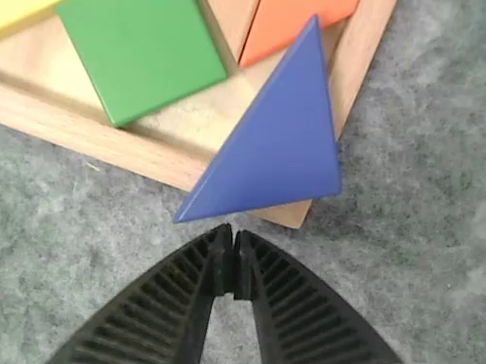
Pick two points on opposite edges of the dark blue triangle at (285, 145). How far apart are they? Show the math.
Real size: about 3.2 cm
Opposite edges: (242, 116), (340, 182)
Apparent size = sqrt((340 - 242)^2 + (182 - 116)^2) = 118 px
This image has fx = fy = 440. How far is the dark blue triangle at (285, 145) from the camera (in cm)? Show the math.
Distance from the camera = focal length * real size / apparent size = 440 * 3.2 / 118 = 11.9 cm
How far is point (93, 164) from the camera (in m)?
0.138
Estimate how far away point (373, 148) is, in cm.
13.9
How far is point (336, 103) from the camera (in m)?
0.127
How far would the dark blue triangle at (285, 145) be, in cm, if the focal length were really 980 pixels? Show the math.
Distance from the camera = focal length * real size / apparent size = 980 * 3.2 / 118 = 26.6 cm
